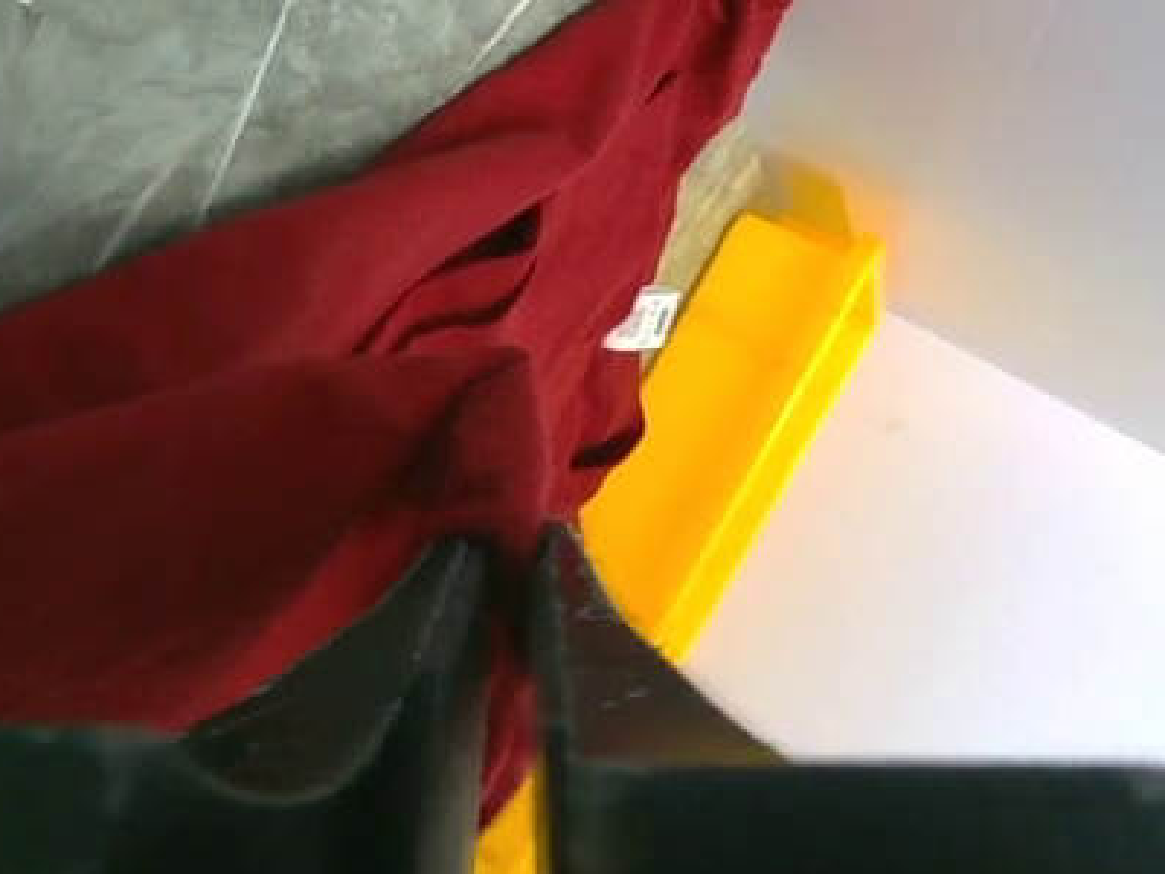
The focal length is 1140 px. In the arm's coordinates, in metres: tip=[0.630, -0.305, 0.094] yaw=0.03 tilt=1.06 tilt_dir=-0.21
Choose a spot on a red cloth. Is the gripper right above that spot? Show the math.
Red cloth: at (132, 495)
Going straight down, the gripper lands at: (284, 409)
Error right in the image ≈ -0.019 m
Error up in the image ≈ -0.007 m
Image right, in the arm's axes = (cos(yaw), sin(yaw)) = (cos(0.03), sin(0.03)) = (1.000, 0.030)
Image up, in the arm's axes = (-sin(yaw), cos(yaw)) = (-0.030, 1.000)
Move = error right × image right + error up × image up = -0.019 × (1.000, 0.030) + (-0.007) × (-0.030, 1.000) = (-0.019, -0.008) m
Target = tip + move = (0.630, -0.305) + (-0.019, -0.008) = (0.611, -0.313) m
Distance to move = √((-0.019)² + (-0.008)²) = 0.021 m
Lined up (within 0.02 m)? 0.021 ≥ 0.02, so no
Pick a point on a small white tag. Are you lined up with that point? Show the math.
Small white tag: at (655, 338)
Going straight down, the gripper lands at: (284, 409)
Error right in the image ≈ 0.148 m
Error up in the image ≈ -0.199 m (measured parallel to the ground, though from here the point appears above the landing spot)
Image right, in the arm's axes = (cos(yaw), sin(yaw)) = (cos(0.03), sin(0.03)) = (1.000, 0.030)
Image up, in the arm's axes = (-sin(yaw), cos(yaw)) = (-0.030, 1.000)
Move = error right × image right + error up × image up = 0.148 × (1.000, 0.030) + (-0.199) × (-0.030, 1.000) = (0.154, -0.195) m
Target = tip + move = (0.630, -0.305) + (0.154, -0.195) = (0.784, -0.500) m
Distance to move = √(0.154² + (-0.195)²) = 0.248 m
Lined up (within 0.02 m)? 0.248 ≥ 0.02, so no
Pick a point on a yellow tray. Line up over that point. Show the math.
Yellow tray: at (777, 320)
Going straight down, the gripper lands at: (284, 409)
Error right in the image ≈ 0.214 m
Error up in the image ≈ -0.258 m (measured parallel to the ground, though from here the point appears above the landing spot)
Image right, in the arm's axes = (cos(yaw), sin(yaw)) = (cos(0.03), sin(0.03)) = (1.000, 0.030)
Image up, in the arm's axes = (-sin(yaw), cos(yaw)) = (-0.030, 1.000)
Move = error right × image right + error up × image up = 0.214 × (1.000, 0.030) + (-0.258) × (-0.030, 1.000) = (0.222, -0.252) m
Target = tip + move = (0.630, -0.305) + (0.222, -0.252) = (0.852, -0.557) m
Distance to move = √(0.222² + (-0.252)²) = 0.336 m
Already lined up (within 0.02 m)? 0.336 ≥ 0.02, so no
